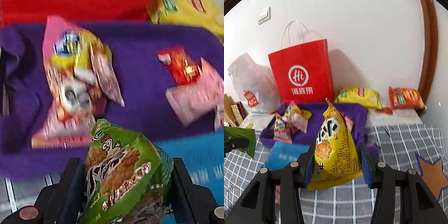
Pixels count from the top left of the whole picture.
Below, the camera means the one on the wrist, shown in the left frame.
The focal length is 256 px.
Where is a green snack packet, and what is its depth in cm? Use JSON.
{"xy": [121, 198], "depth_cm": 8.7}
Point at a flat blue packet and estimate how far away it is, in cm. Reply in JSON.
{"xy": [217, 168], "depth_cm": 22.7}
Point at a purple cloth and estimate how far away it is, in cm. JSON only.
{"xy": [142, 56], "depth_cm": 38.2}
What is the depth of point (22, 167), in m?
0.217
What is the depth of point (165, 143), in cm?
23.5
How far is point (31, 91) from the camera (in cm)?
30.1
